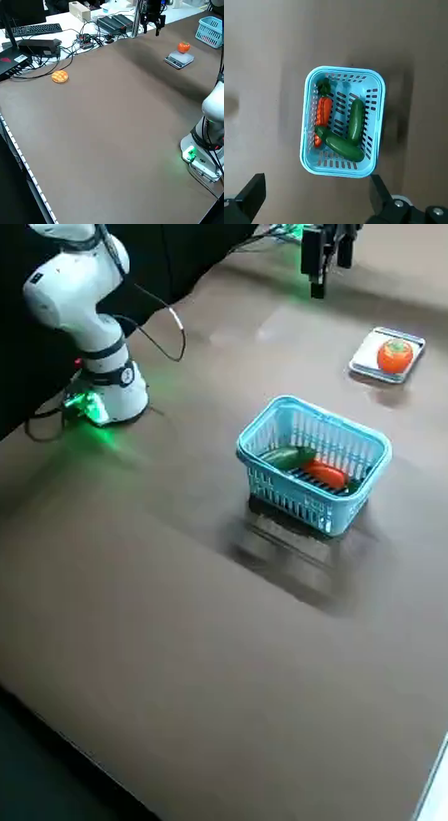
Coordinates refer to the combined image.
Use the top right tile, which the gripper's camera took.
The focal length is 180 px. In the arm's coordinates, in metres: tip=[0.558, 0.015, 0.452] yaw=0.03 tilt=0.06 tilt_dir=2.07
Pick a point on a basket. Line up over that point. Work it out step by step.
Basket: pixel (343, 70)
Spot straight below the gripper: (330, 120)
Gap right in the picture ≈ 0.038 m
Gap up in the picture ≈ 0.138 m
Picture right, in the arm's axes = (cos(yaw), sin(yaw)) = (cos(0.03), sin(0.03)) = (1.000, 0.030)
Picture up, in the arm's axes = (-sin(yaw), cos(yaw)) = (-0.030, 1.000)
Move = gap right × picture right + gap up × picture up = 0.038 × (1.000, 0.030) + 0.138 × (-0.030, 1.000) = (0.034, 0.139) m
Goal = tip + move = (0.558, 0.015) + (0.034, 0.139) = (0.592, 0.154) m
Distance to move = √(0.034² + 0.139²) = 0.143 m
Lined up before moving (within 0.02 m)? 0.143 ≥ 0.02, so no
